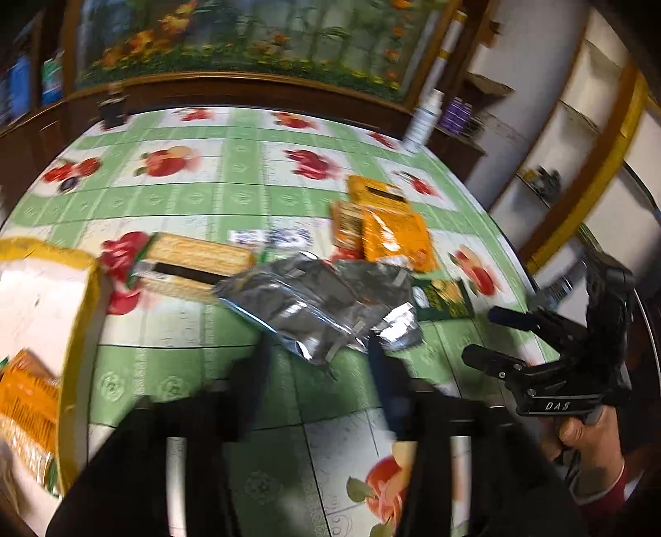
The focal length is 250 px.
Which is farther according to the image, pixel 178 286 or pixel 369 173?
pixel 369 173

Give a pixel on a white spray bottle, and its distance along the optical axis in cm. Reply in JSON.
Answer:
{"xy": [422, 120], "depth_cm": 46.5}

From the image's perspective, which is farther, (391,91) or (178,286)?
(391,91)

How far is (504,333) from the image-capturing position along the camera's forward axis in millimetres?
239

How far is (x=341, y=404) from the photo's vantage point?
15.5 cm

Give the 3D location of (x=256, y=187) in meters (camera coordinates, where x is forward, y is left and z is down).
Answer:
(0.275, 0.071, -0.096)

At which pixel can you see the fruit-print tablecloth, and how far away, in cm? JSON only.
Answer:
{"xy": [198, 198], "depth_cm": 24.1}

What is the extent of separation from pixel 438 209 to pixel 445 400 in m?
0.36

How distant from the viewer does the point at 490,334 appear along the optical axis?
9.14 inches

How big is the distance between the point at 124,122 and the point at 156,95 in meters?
0.69

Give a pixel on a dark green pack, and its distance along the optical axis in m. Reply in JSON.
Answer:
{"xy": [444, 300], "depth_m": 0.234}

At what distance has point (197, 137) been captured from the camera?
327 millimetres

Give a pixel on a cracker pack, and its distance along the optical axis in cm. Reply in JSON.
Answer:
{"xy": [194, 264], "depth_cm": 17.0}

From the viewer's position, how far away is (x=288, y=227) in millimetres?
227

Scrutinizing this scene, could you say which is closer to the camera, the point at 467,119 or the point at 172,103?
the point at 172,103

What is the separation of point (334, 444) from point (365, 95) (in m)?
1.35

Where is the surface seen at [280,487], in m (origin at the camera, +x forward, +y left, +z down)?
(0.110, 0.022, 0.129)

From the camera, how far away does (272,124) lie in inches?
16.33

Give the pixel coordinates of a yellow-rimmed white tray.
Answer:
(79,314)

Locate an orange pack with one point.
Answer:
(29, 397)

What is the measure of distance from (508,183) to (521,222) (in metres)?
0.22

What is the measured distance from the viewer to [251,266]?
0.18m

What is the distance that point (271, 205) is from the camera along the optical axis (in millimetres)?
261
